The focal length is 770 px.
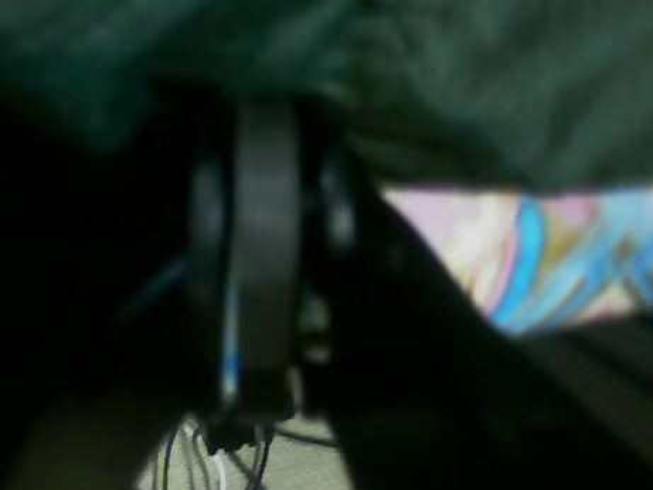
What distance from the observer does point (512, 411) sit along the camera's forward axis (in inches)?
2.69

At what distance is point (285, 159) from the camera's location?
0.092 metres

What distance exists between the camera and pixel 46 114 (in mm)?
95

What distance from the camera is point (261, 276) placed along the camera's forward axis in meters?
0.091

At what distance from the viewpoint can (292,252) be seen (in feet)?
0.296

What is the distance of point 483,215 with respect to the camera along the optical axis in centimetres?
13.1

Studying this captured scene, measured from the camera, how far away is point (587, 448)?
0.217ft
